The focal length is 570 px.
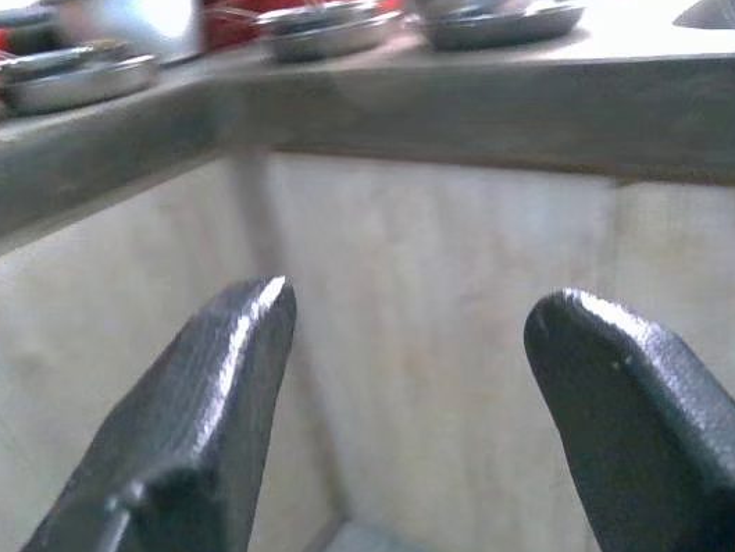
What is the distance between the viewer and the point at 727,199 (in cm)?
40.2

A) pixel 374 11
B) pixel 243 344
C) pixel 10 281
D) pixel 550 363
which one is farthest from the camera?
pixel 374 11

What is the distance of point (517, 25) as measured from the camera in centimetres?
46.3

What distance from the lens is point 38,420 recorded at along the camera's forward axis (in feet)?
1.68

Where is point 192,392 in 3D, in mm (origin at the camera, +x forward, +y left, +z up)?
(65, 20, -13)

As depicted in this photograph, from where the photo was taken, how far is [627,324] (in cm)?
7.8

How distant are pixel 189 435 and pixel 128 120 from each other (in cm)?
50.9

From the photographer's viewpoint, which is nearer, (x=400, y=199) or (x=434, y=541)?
(x=400, y=199)

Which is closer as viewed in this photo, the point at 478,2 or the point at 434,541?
the point at 478,2

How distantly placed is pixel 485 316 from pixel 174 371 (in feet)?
1.92

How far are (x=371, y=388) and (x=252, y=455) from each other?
80.3 centimetres

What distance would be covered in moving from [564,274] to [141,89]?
1.424ft

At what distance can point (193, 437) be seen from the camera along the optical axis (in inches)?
2.37

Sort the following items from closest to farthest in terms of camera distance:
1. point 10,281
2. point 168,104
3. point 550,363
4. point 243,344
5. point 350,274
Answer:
point 243,344 → point 550,363 → point 10,281 → point 168,104 → point 350,274

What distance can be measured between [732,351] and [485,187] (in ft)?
0.82

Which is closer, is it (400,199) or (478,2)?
(478,2)

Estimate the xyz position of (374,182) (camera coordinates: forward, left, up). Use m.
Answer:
(0.636, -0.008, 0.105)

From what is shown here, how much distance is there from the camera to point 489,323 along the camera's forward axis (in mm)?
634

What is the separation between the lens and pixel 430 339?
71.4 centimetres

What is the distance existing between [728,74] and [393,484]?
79.9 centimetres

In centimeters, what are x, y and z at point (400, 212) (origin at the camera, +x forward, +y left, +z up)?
(63.2, -3.7, 7.2)

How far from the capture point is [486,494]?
81.0 centimetres

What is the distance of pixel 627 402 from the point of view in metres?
0.07
